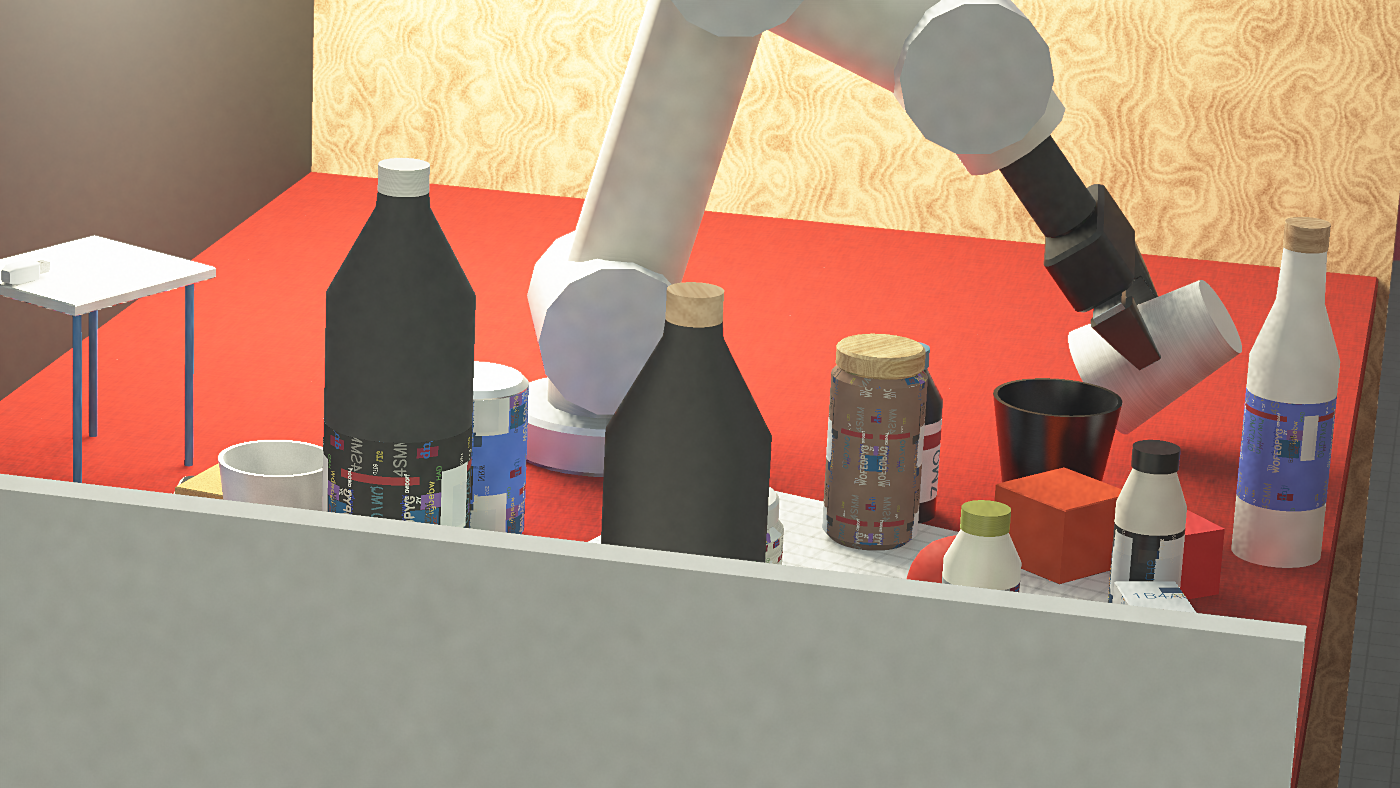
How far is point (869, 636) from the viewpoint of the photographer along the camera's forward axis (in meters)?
1.639

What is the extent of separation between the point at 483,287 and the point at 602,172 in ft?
1.573

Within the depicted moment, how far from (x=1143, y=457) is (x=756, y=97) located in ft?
3.441

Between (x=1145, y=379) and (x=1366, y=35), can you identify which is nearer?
(x=1145, y=379)

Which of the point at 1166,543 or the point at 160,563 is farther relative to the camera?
the point at 1166,543

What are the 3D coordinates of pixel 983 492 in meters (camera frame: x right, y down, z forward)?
(0.199, 0.069, 2.639)

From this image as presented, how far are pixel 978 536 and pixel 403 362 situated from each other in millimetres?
364

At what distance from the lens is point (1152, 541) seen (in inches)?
92.16

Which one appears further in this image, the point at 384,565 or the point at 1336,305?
the point at 1336,305

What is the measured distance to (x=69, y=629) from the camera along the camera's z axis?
1722 mm

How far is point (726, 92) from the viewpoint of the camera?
2.594 m

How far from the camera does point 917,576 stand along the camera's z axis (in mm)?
2340

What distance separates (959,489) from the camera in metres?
2.642

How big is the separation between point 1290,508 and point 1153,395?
0.718 ft

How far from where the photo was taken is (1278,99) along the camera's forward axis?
321.7 cm

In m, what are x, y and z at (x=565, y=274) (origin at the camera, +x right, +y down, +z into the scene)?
(-0.094, -0.083, 2.620)

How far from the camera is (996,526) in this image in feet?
7.397
